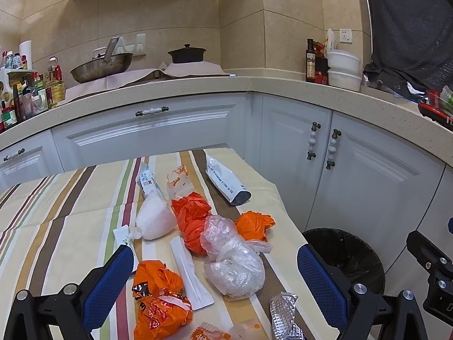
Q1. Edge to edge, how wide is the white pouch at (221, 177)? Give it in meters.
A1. 0.037

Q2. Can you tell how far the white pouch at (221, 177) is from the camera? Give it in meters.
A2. 0.327

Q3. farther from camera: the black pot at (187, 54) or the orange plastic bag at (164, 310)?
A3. black pot

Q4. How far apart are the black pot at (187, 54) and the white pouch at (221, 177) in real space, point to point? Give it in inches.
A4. 30.8

